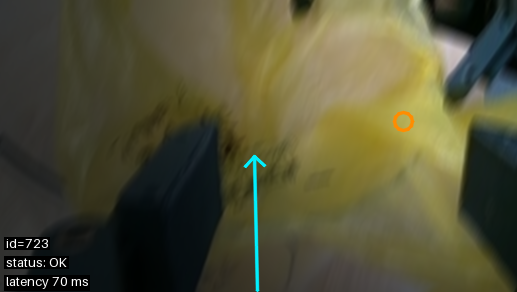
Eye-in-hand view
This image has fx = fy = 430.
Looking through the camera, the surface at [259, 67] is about 0.21 m away.
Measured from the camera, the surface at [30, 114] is 0.32 m away.
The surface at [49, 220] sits 0.27 m from the camera.
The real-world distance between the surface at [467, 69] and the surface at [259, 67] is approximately 0.10 m.
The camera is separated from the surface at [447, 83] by 0.16 m.
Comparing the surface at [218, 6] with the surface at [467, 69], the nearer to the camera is the surface at [467, 69].
